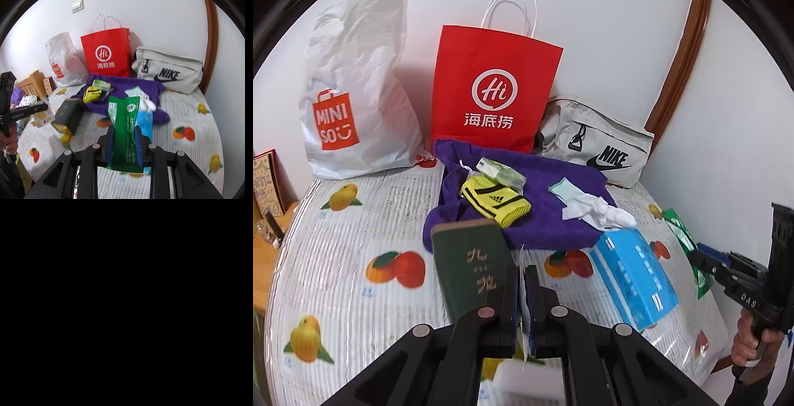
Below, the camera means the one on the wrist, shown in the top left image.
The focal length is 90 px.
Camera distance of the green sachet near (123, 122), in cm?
13 cm.

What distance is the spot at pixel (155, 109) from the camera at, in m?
0.26 m.

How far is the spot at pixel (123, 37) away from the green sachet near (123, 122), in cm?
38 cm.

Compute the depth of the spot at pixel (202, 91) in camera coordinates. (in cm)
49 cm.

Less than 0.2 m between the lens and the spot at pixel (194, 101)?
Nope.

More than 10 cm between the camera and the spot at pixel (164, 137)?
Yep.

